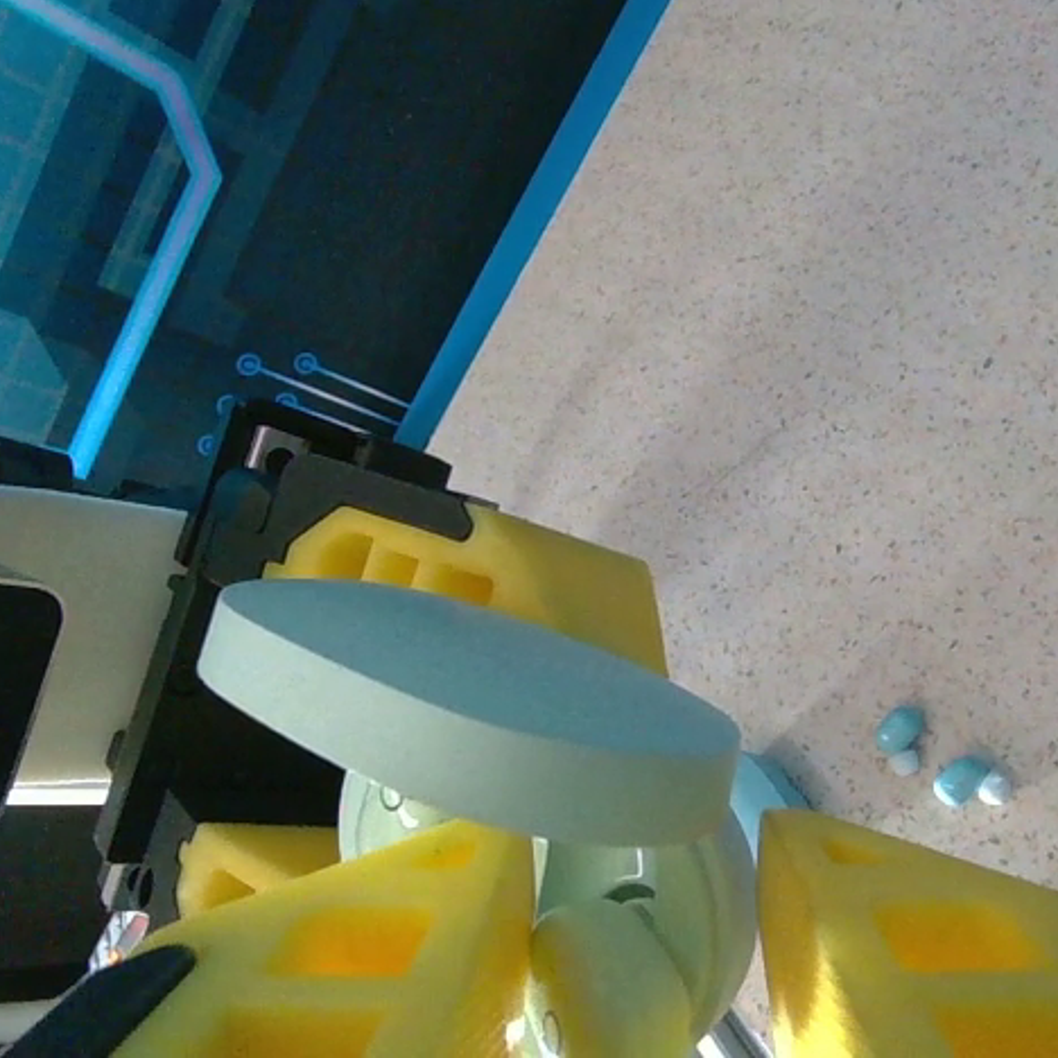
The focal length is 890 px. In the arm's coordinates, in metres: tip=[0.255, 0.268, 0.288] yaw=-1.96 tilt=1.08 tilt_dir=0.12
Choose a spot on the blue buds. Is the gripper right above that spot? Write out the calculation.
Blue buds: pixel (957, 776)
Going straight down, the gripper lands at: (645, 853)
Offset right in the image ≈ -0.079 m, after correcting for the viewing angle (in raw pixels, the point is right of the landing spot)
Offset up in the image ≈ 0.043 m
Image right, in the arm's axes = (cos(yaw), sin(yaw)) = (cos(-1.96), sin(-1.96)) = (-0.379, -0.925)
Image up, in the arm's axes = (-sin(yaw), cos(yaw)) = (0.925, -0.379)
Move = offset right × image right + offset up × image up = -0.079 × (-0.379, -0.925) + 0.043 × (0.925, -0.379) = (0.070, 0.057) m
Target = tip + move = (0.255, 0.268) + (0.070, 0.057) = (0.325, 0.325) m
Distance to move = √(0.070² + 0.057²) = 0.090 m
Lined up (within 0.02 m)? 0.090 ≥ 0.02, so no
